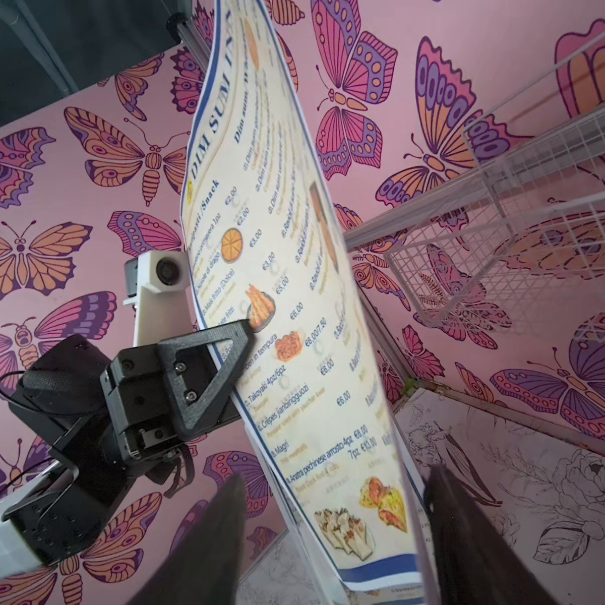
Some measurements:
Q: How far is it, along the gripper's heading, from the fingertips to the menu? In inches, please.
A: approximately 5.2 in
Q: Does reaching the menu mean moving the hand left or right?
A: left
